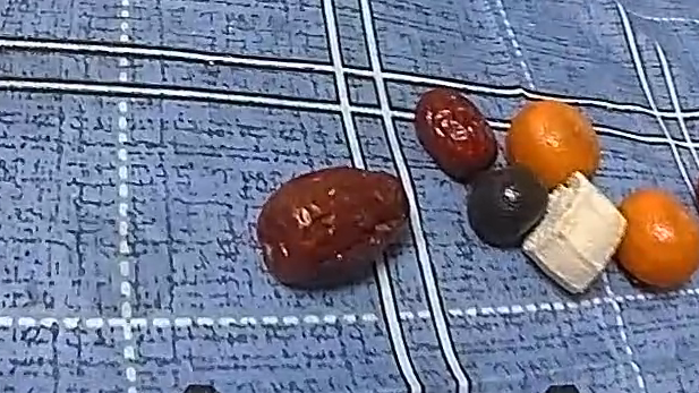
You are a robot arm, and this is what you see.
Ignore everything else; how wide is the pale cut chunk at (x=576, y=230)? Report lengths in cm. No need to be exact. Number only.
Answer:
3
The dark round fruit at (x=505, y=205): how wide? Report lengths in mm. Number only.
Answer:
24
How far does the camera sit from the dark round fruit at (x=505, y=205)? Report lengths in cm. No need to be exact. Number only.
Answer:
21
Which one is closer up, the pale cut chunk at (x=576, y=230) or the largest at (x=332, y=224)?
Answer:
largest
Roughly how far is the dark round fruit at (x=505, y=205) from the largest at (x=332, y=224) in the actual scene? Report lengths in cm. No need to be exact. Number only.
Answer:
6
